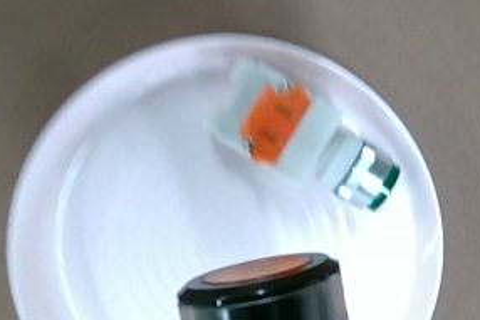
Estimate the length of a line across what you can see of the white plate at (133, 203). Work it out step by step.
Real span ~ 18.2 cm
Edge pixels: (9, 252), (431, 185)
Apparent span = sqrt((431 - 9)**2 + (252 - 185)**2) = 427 px
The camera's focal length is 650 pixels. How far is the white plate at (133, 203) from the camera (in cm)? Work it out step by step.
Distance from the camera = focal length * real span / apparent span = 650 * 18.2 / 427 = 27.7 cm
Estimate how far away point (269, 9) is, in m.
0.29
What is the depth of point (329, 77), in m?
0.28
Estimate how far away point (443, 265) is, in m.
0.30
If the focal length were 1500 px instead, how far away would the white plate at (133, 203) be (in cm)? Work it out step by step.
Distance from the camera = focal length * real span / apparent span = 1500 * 18.2 / 427 = 63.9 cm
